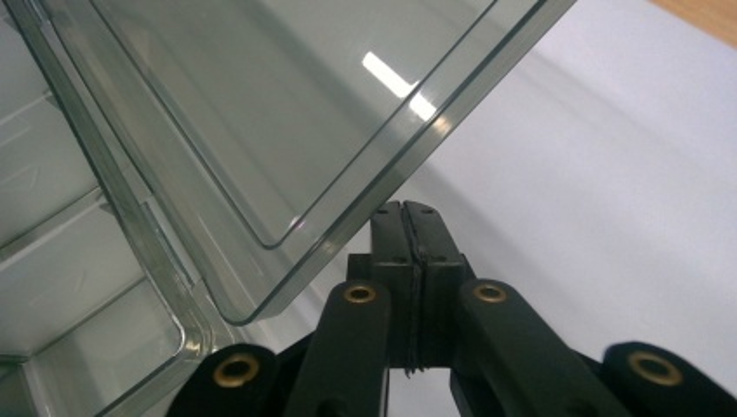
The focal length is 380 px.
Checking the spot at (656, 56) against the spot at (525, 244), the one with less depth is the spot at (525, 244).
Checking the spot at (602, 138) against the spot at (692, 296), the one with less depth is the spot at (692, 296).
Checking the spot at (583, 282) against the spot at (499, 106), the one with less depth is the spot at (583, 282).
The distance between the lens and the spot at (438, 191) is 0.148 m.
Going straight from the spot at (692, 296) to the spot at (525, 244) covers 0.056 m.
